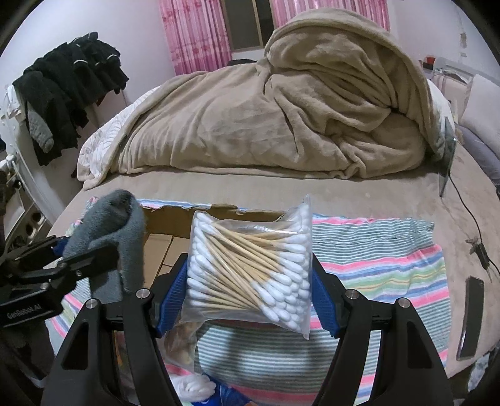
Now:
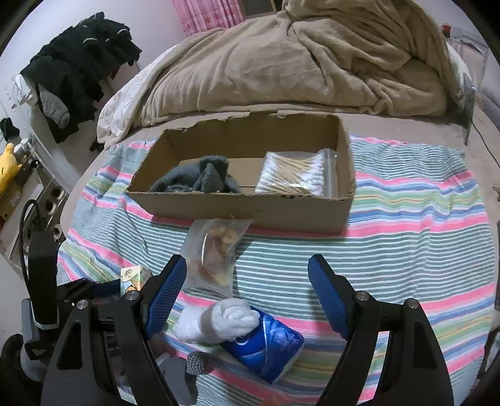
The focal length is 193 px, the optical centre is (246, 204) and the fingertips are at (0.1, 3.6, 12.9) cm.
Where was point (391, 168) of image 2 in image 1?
[351, 251]
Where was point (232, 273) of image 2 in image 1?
[194, 352]
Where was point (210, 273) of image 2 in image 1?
[175, 354]
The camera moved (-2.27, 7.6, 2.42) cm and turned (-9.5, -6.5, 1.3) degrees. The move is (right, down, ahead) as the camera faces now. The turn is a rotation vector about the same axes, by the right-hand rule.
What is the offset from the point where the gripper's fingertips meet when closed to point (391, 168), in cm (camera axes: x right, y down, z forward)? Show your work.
Same point in image 1: (351, 251)
Lens distortion: too large to triangulate
Depth by eye: about 21.5 cm
Right of the camera: about 20.5 cm
Down from the camera: about -5.2 cm
From the fingertips = (right, down, depth) - fingertips = (20.5, -5.2, 21.5) - (0.1, 3.6, 12.9) = (20.4, -8.8, 8.6) cm
Between the fingers? no
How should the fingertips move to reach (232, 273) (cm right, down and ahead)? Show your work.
Same point in image 1: (194, 352)
Lens distortion: too large to triangulate
Depth by eye: about 17.3 cm
Right of the camera: about -1.3 cm
Down from the camera: about 6.4 cm
From the fingertips = (right, down, depth) - fingertips = (-1.3, 6.4, 17.3) - (0.1, 3.6, 12.9) = (-1.4, 2.8, 4.4) cm
Between the fingers? no
